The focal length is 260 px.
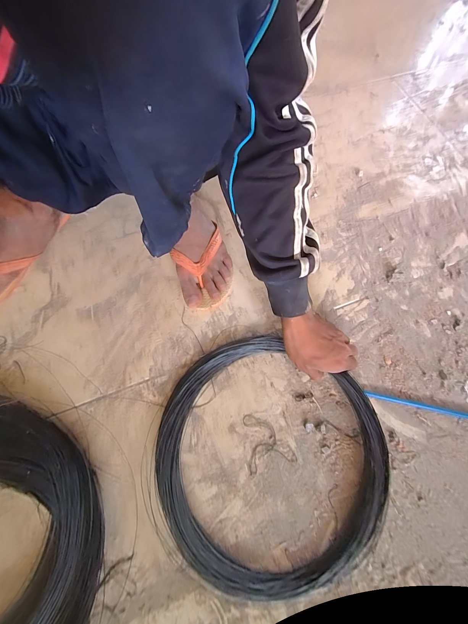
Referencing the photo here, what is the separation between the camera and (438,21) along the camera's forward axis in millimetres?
779

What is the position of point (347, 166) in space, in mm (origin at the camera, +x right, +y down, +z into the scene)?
(243, -310, 561)

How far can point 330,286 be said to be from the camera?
0.459m

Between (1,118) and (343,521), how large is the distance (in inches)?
22.28

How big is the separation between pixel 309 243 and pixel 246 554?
37.9 centimetres

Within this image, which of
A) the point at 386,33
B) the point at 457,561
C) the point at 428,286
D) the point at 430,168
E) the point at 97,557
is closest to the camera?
the point at 97,557

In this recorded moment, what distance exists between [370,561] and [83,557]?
0.331m

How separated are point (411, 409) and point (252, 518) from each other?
0.886ft

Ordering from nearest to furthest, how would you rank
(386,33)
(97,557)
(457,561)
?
(97,557) < (457,561) < (386,33)

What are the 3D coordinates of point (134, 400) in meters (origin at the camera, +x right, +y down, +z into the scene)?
(-0.141, 0.127, 0.375)

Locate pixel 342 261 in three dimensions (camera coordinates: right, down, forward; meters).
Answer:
(0.197, -0.092, 0.477)

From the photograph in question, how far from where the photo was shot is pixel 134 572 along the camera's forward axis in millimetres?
304

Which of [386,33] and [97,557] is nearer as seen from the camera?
[97,557]

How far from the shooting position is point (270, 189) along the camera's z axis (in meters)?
0.272

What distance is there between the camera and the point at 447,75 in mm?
695

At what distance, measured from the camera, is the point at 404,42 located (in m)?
0.719

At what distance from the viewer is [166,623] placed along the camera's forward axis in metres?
0.289

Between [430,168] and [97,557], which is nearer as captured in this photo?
[97,557]

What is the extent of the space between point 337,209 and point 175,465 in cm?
52.1

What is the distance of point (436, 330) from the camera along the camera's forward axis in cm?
43.5

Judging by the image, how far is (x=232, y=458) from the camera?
354mm

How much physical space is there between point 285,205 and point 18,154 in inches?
10.52
